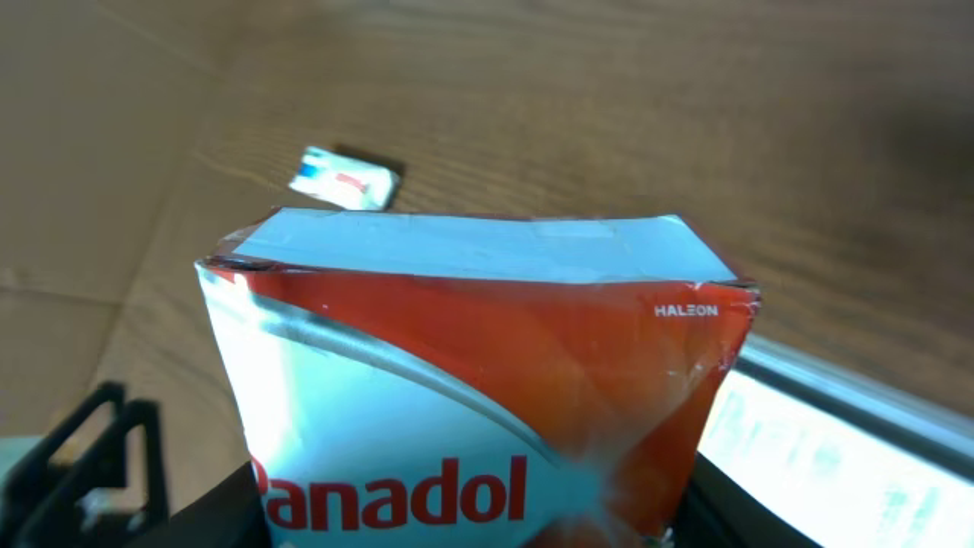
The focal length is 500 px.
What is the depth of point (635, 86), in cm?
35.7
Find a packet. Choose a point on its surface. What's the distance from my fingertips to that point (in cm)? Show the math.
Where the fingertips would meet: at (481, 453), depth: about 9.5 cm
Packet: at (478, 363), depth: about 5.9 cm
Forward = object depth - fingertip depth = 5.9 - 9.5 = -3.6 cm
Right of the fingertips: about 0.0 cm
Down from the fingertips: about -2.4 cm
Total distance = sqrt(forward^2 + right^2 + down^2) = sqrt((-3.6)^2 + 0.0^2 + (-2.4)^2) = 4.3 cm
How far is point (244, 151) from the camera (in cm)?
64.8
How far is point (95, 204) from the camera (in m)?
0.70
